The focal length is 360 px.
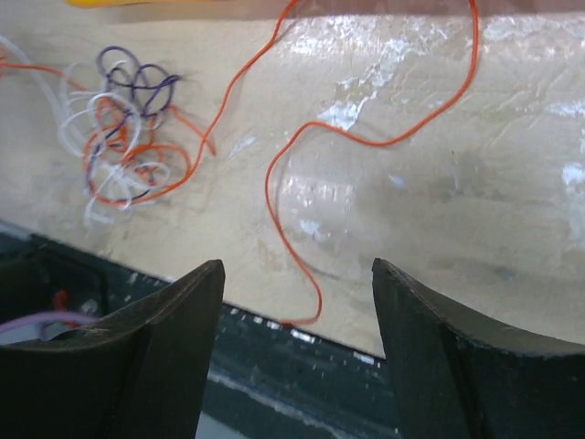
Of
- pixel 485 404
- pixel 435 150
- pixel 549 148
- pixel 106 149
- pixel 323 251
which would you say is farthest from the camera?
pixel 106 149

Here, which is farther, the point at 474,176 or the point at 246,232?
the point at 246,232

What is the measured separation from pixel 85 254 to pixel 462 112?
350mm

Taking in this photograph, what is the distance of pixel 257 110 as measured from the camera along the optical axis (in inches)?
8.68

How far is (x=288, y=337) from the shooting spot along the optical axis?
0.250 metres

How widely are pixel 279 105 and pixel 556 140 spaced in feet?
0.461

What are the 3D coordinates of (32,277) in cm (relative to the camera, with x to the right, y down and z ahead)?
(-26.4, 5.2, 35.1)

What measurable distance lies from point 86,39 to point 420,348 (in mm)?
324

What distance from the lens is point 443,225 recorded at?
0.184 m

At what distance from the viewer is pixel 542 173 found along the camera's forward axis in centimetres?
15.8

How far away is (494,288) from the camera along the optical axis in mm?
179

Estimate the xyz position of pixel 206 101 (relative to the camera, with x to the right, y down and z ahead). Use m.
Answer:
(-0.062, -0.082, 0.237)

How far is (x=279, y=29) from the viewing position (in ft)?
0.660

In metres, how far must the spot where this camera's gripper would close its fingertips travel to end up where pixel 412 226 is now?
0.077

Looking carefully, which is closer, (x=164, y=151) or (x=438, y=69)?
(x=438, y=69)

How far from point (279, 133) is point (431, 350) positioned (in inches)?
6.45

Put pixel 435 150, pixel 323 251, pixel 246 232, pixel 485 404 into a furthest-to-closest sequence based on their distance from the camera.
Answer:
pixel 246 232 > pixel 323 251 > pixel 435 150 > pixel 485 404

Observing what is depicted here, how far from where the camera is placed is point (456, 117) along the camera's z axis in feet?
0.557

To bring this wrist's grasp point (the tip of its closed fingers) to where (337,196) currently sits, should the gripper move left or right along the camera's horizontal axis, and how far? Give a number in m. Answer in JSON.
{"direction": "right", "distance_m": 0.023}

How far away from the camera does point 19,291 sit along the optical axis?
33.7cm

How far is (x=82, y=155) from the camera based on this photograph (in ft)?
1.038

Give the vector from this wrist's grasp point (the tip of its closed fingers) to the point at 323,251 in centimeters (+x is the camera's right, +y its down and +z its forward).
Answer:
(1.6, -0.2, 7.3)

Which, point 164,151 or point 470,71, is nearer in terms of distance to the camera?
point 470,71

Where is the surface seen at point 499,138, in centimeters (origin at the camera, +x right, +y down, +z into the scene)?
(9.1, -4.0, 16.3)

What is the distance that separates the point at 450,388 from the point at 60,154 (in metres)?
0.376

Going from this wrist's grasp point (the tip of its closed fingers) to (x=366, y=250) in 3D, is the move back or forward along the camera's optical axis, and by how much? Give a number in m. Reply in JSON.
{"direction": "forward", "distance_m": 0.059}

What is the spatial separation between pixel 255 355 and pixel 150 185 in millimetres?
154
